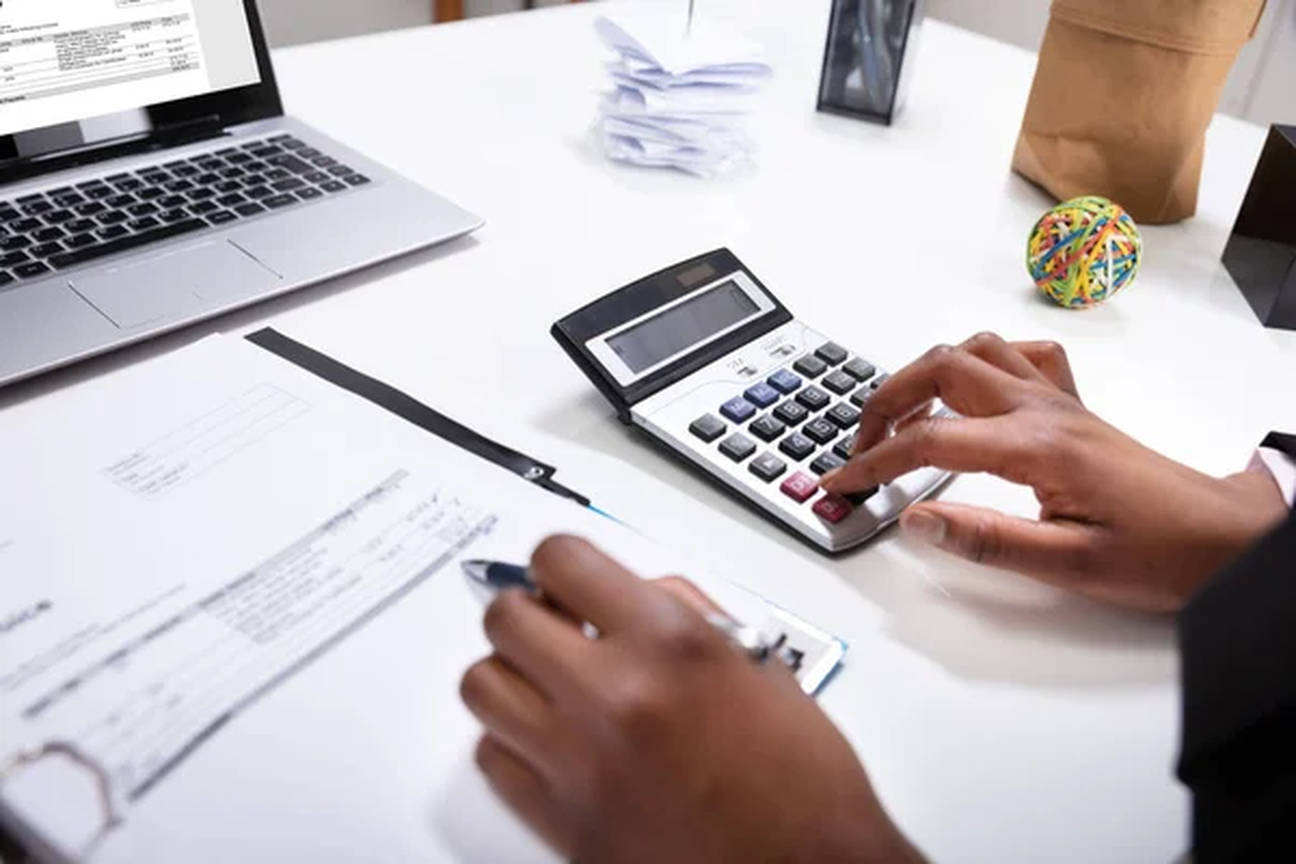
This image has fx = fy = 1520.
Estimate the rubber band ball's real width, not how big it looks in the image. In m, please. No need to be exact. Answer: 0.06 meters.
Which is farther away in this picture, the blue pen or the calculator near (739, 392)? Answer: The calculator.
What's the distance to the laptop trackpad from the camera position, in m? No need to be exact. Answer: 0.71 meters.
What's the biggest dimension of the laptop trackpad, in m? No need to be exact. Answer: 0.09 meters.
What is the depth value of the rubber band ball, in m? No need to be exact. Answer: 0.79 meters.
